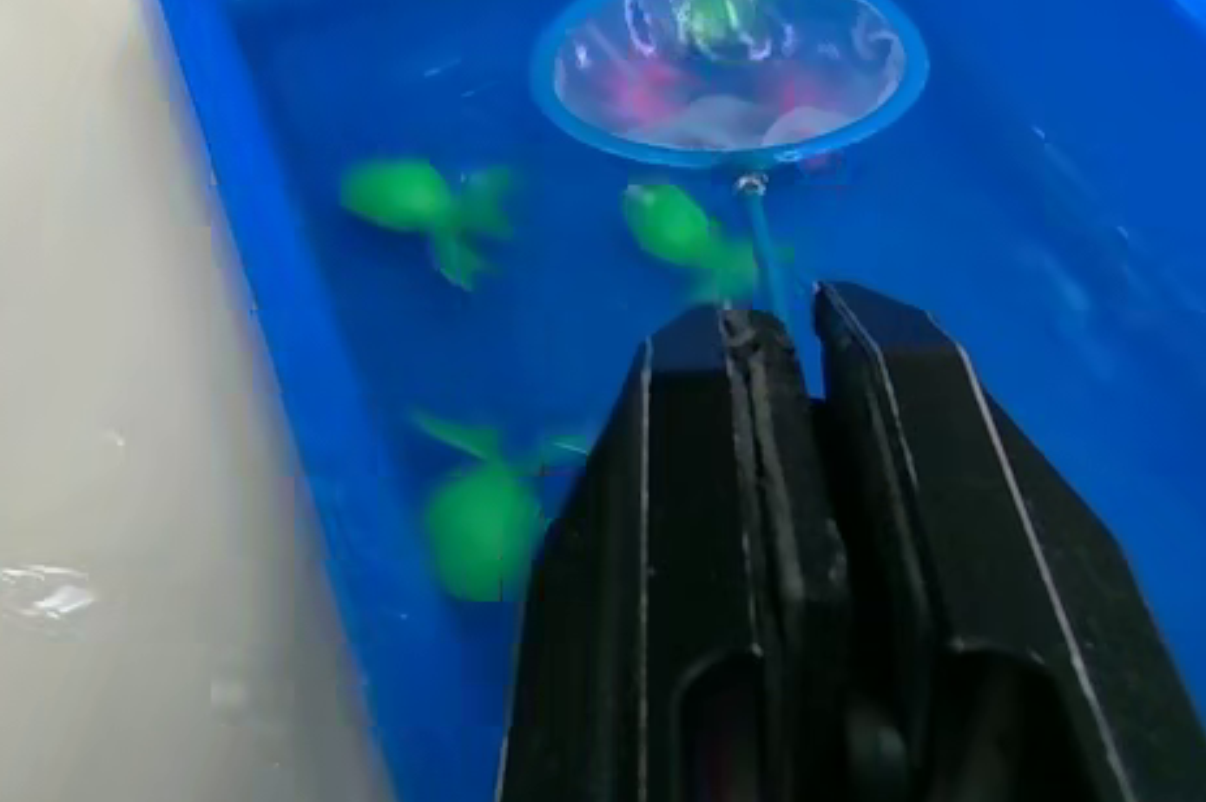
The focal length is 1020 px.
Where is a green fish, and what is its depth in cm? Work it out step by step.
Pixel: (402, 196)
Edge pixels: (387, 161), (498, 238)
Apparent size = √((498 - 387)² + (238 - 161)²) = 135 px
True size ≈ 3.1 cm
Depth = focal length · true size / apparent size = 1020 · 3.1 / 135 = 23.4 cm
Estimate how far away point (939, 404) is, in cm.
7.0
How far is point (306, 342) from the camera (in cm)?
15.6
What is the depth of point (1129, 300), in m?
0.246
